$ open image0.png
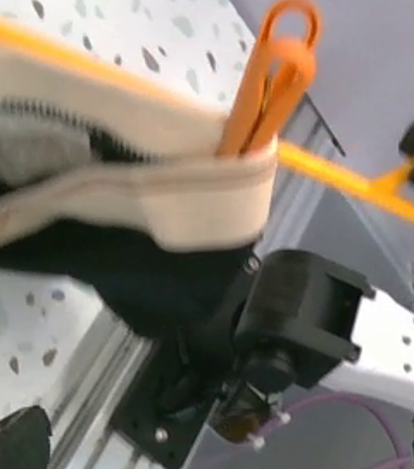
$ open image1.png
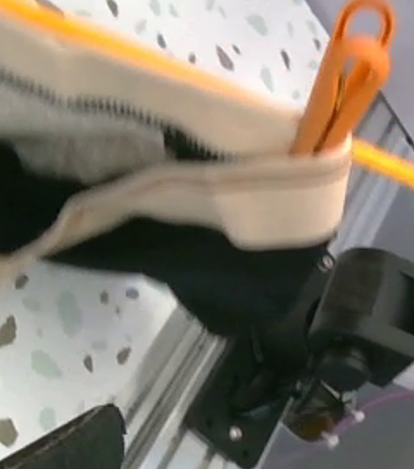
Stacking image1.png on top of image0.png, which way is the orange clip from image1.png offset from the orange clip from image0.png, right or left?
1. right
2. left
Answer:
1
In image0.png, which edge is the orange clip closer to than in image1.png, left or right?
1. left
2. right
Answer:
1
